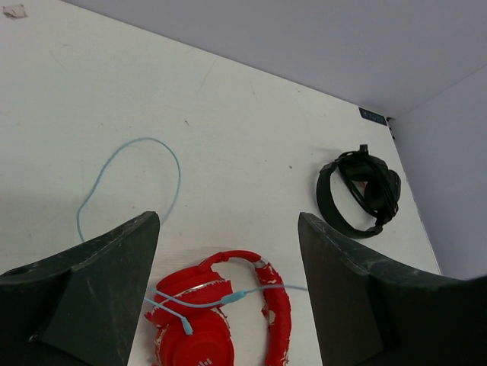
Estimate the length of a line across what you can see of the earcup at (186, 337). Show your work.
Actual size ~ 7.8 cm
Edges: (157, 337), (230, 337)
Apparent size = 230 - 157 = 73 px
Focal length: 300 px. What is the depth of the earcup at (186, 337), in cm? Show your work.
Distance = focal length * actual size / apparent size = 300 * 7.8 / 73 = 32.1 cm
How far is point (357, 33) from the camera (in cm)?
56.3
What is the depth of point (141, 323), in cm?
33.6
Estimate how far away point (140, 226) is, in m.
0.13
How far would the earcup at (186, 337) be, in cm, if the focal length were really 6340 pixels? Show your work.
Distance = focal length * actual size / apparent size = 6340 * 7.8 / 73 = 677.4 cm
